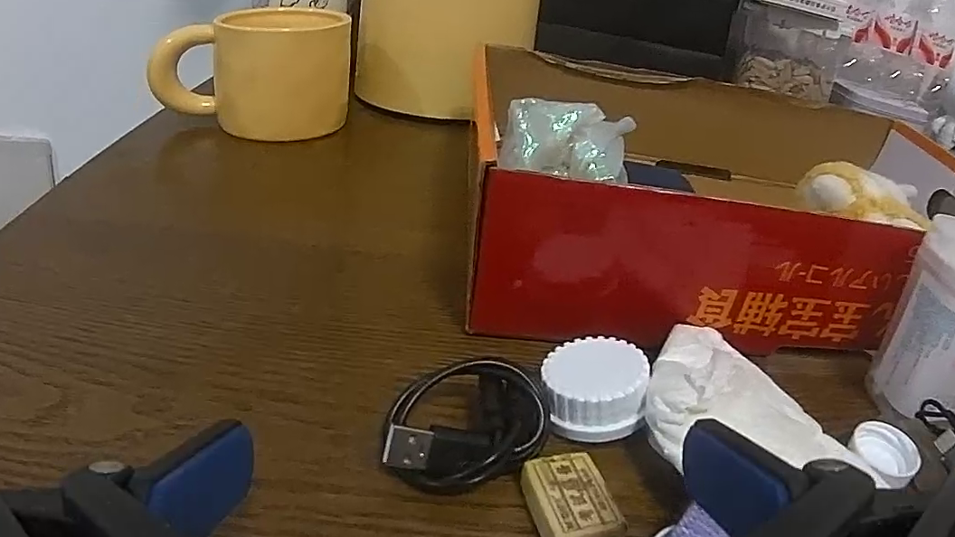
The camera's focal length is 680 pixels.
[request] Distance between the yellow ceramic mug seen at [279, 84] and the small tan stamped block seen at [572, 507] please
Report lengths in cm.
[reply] About 33.1 cm, straight-line.
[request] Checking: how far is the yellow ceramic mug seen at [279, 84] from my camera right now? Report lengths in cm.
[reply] About 41.1 cm from the camera.
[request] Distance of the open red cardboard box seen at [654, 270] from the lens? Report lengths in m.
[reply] Maybe 0.245 m.
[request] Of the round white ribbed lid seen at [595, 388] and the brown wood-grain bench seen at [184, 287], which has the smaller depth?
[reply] The round white ribbed lid is closer to the camera.
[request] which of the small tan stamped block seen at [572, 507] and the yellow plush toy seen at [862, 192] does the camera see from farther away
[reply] the yellow plush toy
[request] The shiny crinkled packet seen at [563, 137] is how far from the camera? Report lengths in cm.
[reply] 28.5 cm from the camera.
